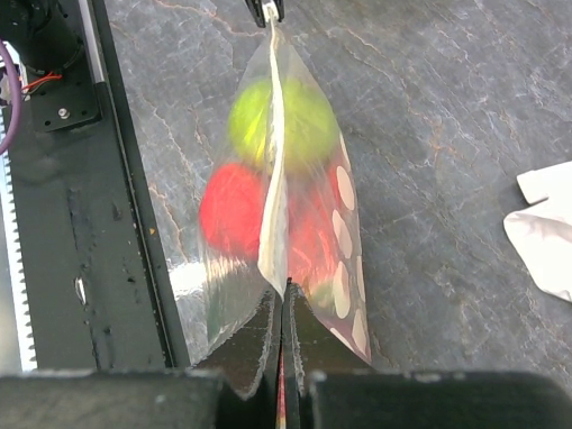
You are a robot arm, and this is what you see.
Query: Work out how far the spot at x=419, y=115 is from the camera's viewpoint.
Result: ~475 mm.
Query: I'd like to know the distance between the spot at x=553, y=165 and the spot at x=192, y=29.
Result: ~427 mm.
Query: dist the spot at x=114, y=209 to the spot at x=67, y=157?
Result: ~82 mm.
